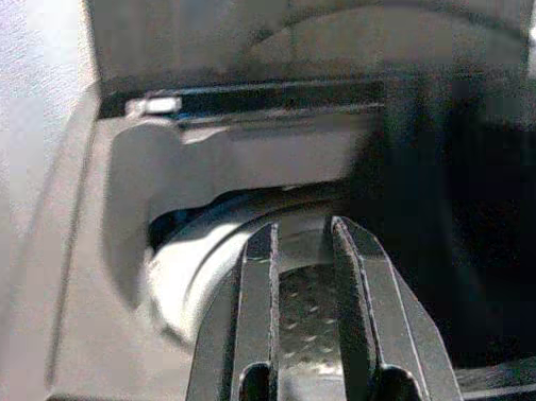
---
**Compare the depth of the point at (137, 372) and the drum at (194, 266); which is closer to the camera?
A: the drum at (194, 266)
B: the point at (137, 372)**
B

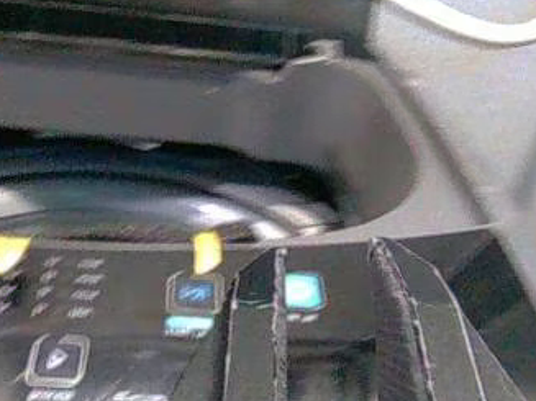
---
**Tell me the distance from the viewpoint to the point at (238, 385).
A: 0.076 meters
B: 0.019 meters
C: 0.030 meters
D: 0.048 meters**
A

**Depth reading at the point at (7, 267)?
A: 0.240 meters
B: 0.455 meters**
A

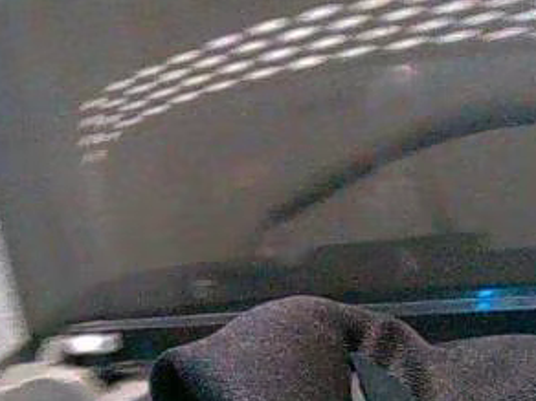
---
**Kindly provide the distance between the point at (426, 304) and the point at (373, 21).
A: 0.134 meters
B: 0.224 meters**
A

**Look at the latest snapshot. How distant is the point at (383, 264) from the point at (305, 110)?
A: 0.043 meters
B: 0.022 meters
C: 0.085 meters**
C

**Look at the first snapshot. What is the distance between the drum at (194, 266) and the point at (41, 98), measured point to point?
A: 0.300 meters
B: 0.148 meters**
A

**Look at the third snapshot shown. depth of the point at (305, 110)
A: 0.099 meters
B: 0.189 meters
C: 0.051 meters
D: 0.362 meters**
D

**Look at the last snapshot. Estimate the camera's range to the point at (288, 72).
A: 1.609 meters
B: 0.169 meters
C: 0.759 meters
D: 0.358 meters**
D

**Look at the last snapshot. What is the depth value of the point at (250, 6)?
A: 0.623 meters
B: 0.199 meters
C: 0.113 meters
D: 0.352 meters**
D

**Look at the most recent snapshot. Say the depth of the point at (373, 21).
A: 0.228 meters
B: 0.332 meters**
B

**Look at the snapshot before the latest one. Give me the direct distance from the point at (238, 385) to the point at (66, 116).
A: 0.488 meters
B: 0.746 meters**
A

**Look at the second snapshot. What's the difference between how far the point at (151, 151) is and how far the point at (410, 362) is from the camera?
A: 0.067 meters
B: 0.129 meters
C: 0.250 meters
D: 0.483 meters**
D

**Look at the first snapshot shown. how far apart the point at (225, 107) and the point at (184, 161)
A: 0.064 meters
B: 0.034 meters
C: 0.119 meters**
A

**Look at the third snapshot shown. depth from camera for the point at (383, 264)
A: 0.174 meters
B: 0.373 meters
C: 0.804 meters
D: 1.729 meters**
B

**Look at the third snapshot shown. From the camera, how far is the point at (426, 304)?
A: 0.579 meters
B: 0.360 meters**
B

